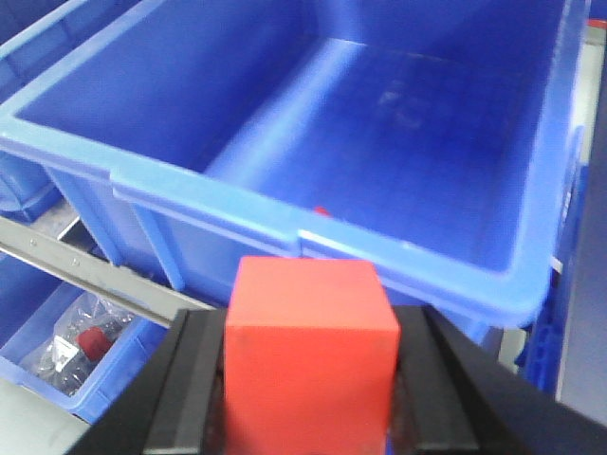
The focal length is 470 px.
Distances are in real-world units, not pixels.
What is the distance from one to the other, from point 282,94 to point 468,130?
0.23 metres

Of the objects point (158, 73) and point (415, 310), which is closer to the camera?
point (415, 310)

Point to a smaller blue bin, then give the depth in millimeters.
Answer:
[57, 374], 871 millimeters

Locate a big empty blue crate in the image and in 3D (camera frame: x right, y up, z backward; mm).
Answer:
(398, 142), at (107, 79, -530)

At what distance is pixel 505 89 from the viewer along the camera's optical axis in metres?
0.57

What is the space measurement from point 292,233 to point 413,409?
0.17 m

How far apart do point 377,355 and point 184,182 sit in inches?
7.89

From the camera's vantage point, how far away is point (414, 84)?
59.5cm

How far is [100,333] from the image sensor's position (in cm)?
93.4

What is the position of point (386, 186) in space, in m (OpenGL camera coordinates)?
(0.086, 0.027, -0.487)

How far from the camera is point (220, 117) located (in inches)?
21.48

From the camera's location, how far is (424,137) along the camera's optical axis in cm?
53.2

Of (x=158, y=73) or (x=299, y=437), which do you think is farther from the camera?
(x=158, y=73)

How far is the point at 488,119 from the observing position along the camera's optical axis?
0.54 m

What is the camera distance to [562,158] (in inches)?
10.52

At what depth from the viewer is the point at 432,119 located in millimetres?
550

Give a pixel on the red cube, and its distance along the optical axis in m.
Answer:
(308, 352), 0.090 m

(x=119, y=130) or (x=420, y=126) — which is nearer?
(x=119, y=130)

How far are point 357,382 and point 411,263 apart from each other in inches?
5.46

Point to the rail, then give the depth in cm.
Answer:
(66,250), 44.5 cm

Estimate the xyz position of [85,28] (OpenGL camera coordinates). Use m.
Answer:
(-0.203, 0.172, -0.444)
